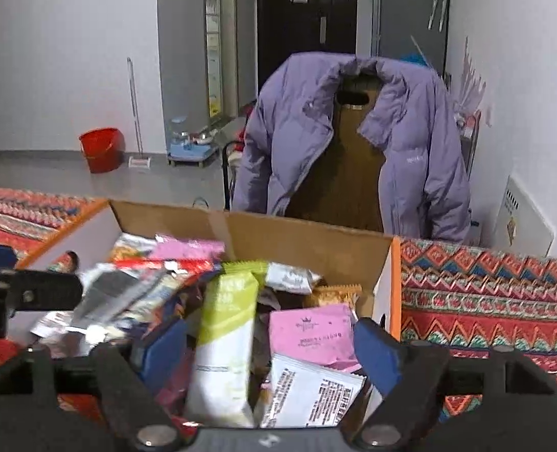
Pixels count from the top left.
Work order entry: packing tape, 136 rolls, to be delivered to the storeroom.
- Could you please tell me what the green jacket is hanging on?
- The jacket is purple, and it's on a chair.
- What's the range from the camera to the spot at pixel (519, 120) in inches?
- About 42.9 inches
- What's the depth of the open brown cardboard box at (300, 241) in this frame in inches?
- About 14.6 inches
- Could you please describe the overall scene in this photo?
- An open cardboard box filled with assorted colourful packets sits on a surface covered with a patterned cloth, with dark gripper parts in the foreground. Behind it, a puffy jacket hangs over the back of a chair. Further back there are pale walls, a grey floor and a bucket.
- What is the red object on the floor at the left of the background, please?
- A bucket.
- Work out how far the white printed snack packet at (311, 394) is from the camera's viewpoint. Report lengths in inches.
- About 8.9 inches
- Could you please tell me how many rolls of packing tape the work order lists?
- The work order lists 136 rolls of packing tape.
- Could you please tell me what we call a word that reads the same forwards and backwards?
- A palindrome.
